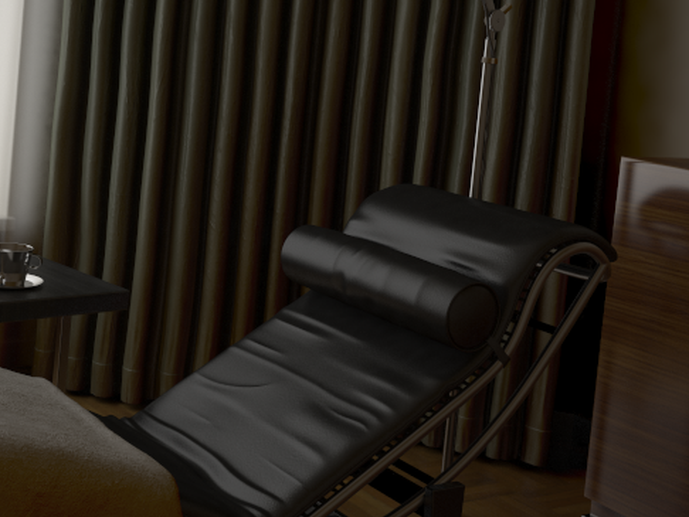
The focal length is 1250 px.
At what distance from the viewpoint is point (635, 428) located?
2920 millimetres

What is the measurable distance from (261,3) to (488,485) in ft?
4.66

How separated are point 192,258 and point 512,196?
911 mm

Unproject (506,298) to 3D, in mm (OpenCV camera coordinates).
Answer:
(300, 71, 2349)

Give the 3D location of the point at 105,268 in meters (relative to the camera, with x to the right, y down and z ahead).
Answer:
(-0.68, 0.03, 3.59)

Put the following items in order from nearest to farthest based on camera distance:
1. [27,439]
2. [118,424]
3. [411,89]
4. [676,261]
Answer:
[27,439]
[118,424]
[676,261]
[411,89]

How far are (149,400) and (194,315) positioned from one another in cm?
30

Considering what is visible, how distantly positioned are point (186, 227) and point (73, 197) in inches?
15.2

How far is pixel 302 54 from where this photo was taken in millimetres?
3440

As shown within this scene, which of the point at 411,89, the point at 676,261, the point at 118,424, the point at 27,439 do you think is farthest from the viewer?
the point at 411,89

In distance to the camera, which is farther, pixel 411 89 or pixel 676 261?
pixel 411 89

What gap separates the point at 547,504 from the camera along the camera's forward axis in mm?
3227

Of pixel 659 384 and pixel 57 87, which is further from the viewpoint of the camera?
pixel 57 87

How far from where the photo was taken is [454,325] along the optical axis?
89.5 inches

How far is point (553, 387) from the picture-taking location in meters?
3.41

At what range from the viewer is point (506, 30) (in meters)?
3.31

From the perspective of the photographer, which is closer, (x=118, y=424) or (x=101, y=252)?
(x=118, y=424)

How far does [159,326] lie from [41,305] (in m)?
1.04

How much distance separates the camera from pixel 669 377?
2.83 m

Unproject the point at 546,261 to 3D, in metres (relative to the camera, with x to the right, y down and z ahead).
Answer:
(0.38, 0.00, 2.37)

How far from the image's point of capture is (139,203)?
3610mm

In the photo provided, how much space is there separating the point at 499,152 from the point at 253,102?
27.6 inches

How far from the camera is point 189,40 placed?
347cm
